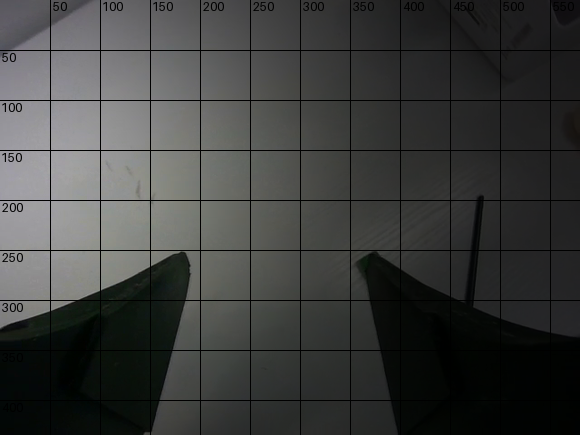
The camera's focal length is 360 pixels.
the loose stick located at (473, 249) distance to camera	29.7 centimetres.
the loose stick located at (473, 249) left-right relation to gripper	Right.
